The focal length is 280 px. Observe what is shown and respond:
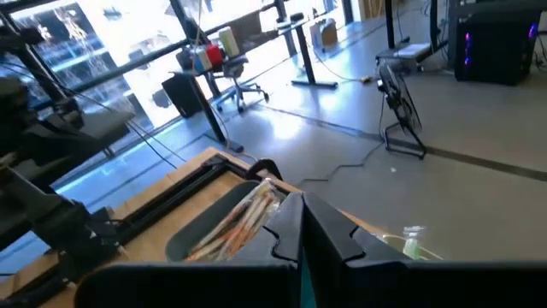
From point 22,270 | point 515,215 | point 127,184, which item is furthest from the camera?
point 127,184

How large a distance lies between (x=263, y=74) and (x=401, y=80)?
2.532 metres

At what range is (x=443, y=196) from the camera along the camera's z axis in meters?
1.512

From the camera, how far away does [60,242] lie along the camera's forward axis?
0.549 m

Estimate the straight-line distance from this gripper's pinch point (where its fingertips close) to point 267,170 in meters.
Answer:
0.576

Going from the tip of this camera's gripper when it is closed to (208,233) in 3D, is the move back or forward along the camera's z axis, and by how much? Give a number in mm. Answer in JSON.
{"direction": "forward", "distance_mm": 395}

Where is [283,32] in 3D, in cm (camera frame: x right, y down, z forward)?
(3.9, -110.6, 251.4)

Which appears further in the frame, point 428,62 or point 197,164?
point 428,62

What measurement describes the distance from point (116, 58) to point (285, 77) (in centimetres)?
201.7

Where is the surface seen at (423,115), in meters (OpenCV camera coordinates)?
(1.140, -0.306, 2.177)

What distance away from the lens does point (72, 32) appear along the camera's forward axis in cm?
280.2

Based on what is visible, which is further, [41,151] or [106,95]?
[106,95]

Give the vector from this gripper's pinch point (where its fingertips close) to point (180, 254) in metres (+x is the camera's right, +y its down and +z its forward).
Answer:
(-0.180, 0.155, 0.366)

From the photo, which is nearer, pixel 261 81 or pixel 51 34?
pixel 51 34

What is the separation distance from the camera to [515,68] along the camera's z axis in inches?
82.00

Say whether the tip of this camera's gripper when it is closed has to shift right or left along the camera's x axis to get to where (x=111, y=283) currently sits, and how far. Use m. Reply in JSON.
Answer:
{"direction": "left", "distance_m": 0.032}

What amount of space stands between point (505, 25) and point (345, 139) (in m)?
1.399

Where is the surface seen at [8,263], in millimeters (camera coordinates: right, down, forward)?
(-1947, 784, 1977)

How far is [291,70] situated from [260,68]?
1.597 feet

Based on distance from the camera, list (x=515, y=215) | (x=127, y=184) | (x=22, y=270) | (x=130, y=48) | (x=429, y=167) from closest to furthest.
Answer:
(x=22, y=270) → (x=515, y=215) → (x=429, y=167) → (x=127, y=184) → (x=130, y=48)

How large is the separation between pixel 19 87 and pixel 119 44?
10.523ft

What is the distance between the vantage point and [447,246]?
128.0 centimetres

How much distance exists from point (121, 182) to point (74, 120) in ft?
8.570

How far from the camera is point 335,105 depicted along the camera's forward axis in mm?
2727

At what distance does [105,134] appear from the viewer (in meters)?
0.946

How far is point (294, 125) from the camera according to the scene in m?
2.657

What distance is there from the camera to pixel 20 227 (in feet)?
2.469
